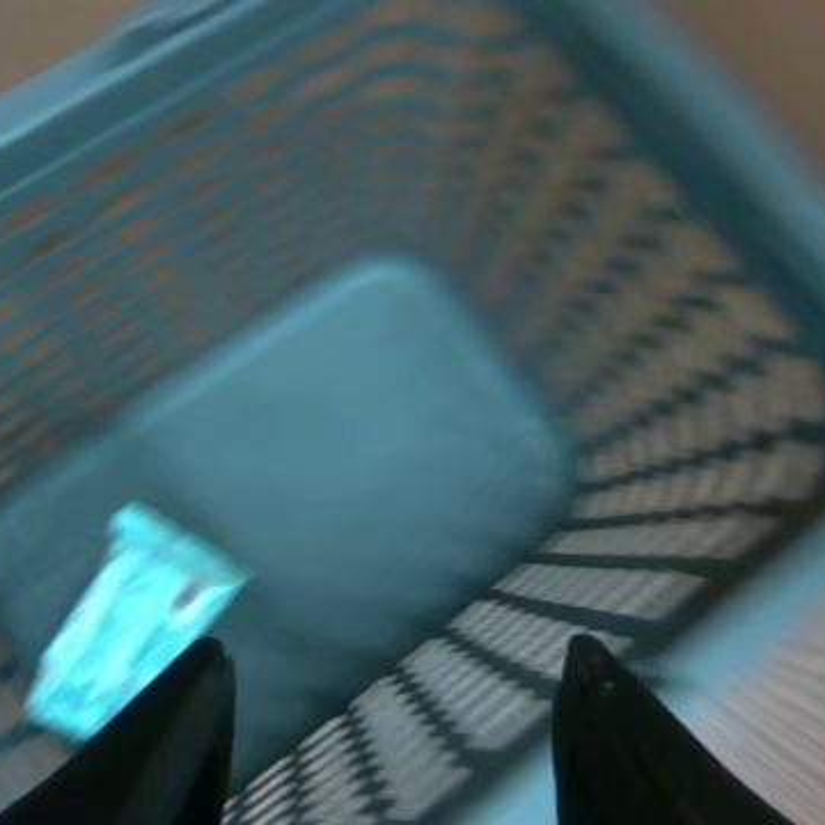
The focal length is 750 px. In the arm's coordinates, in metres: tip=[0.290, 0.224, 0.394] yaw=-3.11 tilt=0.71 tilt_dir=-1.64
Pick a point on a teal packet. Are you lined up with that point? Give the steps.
Teal packet: at (161, 592)
Going straight down, the gripper lands at: (323, 618)
Gap right in the image ≈ -0.096 m
Gap up in the image ≈ 0.014 m
Image right, in the arm's axes = (cos(yaw), sin(yaw)) = (cos(-3.11), sin(-3.11)) = (-1.000, -0.032)
Image up, in the arm's axes = (-sin(yaw), cos(yaw)) = (0.032, -1.000)
Move = gap right · image right + gap up · image up = -0.096 · (-1.000, -0.032) + 0.014 · (0.032, -1.000) = (0.096, -0.011) m
Goal = tip + move = (0.290, 0.224) + (0.096, -0.011) = (0.386, 0.213) m
Length of the move = √(0.096² + (-0.011)²) = 0.097 m
Lined up (within 0.02 m)? 0.097 ≥ 0.02, so no
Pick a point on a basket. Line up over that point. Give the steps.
Basket: at (344, 283)
Going straight down, the gripper lands at: (323, 618)
Gap right in the image ≈ 0.008 m
Gap up in the image ≈ 0.223 m
Image right, in the arm's axes = (cos(yaw), sin(yaw)) = (cos(-3.11), sin(-3.11)) = (-1.000, -0.032)
Image up, in the arm's axes = (-sin(yaw), cos(yaw)) = (0.032, -1.000)
Move = gap right · image right + gap up · image up = 0.008 · (-1.000, -0.032) + 0.223 · (0.032, -1.000) = (-0.001, -0.223) m
Goal = tip + move = (0.290, 0.224) + (-0.001, -0.223) = (0.289, 0.001) m
Length of the move = √((-0.001)² + (-0.223)²) = 0.223 m
Already lined up (within 0.02 m)? 0.223 ≥ 0.02, so no
